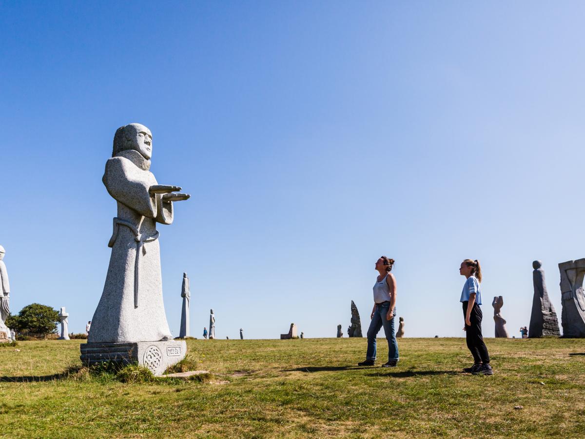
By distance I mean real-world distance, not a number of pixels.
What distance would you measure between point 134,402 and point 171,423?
1.14 m

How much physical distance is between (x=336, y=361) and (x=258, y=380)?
9.21 feet

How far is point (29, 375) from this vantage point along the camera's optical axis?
8.62 meters

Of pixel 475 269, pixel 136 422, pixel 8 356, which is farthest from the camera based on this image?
pixel 8 356

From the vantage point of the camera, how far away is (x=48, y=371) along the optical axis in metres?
9.12

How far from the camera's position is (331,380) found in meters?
7.04

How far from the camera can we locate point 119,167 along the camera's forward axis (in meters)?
9.13

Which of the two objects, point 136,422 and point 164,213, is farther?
point 164,213

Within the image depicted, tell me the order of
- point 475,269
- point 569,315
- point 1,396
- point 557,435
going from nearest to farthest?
point 557,435 < point 1,396 < point 475,269 < point 569,315

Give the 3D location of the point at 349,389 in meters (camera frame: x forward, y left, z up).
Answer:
(6.31, -0.74, -2.23)

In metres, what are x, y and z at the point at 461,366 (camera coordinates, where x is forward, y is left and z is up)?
(8.35, -2.93, -2.55)

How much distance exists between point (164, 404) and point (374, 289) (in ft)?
14.5

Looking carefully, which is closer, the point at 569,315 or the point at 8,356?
the point at 8,356

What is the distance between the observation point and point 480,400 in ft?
18.2

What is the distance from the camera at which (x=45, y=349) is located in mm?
15297

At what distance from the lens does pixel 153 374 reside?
26.1 ft

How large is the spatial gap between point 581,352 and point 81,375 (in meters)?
10.3

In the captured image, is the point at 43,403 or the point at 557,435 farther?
the point at 43,403

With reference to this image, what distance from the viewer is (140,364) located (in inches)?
311

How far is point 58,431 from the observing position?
479cm

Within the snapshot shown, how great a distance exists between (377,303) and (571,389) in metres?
3.42

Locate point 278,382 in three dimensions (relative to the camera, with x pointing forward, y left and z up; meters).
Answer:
(7.09, 0.21, -2.40)

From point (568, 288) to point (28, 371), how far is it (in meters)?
21.0
